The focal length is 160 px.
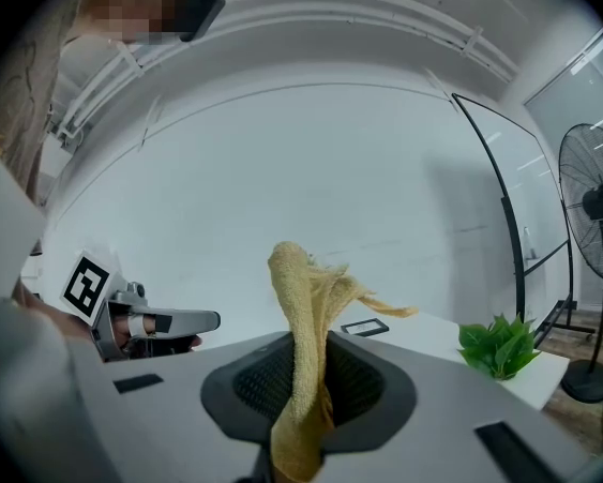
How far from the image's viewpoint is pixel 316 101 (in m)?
0.83

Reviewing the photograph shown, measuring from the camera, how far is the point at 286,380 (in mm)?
77

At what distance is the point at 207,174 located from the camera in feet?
2.56

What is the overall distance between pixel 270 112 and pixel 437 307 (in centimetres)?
139.2

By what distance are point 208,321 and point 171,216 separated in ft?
2.82

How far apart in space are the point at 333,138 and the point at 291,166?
279mm

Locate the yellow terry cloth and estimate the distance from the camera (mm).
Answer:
[301, 301], 100 mm

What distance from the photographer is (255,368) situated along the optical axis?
5.7 cm

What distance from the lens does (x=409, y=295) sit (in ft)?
1.99

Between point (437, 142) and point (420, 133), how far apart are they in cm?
13.0

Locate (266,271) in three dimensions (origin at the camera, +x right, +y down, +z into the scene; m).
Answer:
(-0.151, 0.126, 0.671)

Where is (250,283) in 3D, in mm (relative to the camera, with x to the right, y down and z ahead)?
(-222, 177, 667)

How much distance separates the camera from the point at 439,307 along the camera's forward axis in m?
0.58

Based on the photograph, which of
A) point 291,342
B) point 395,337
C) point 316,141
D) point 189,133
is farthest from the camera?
point 189,133

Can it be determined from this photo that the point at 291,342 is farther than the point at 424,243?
No

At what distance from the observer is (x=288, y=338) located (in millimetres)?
90

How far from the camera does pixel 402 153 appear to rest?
2.403 feet
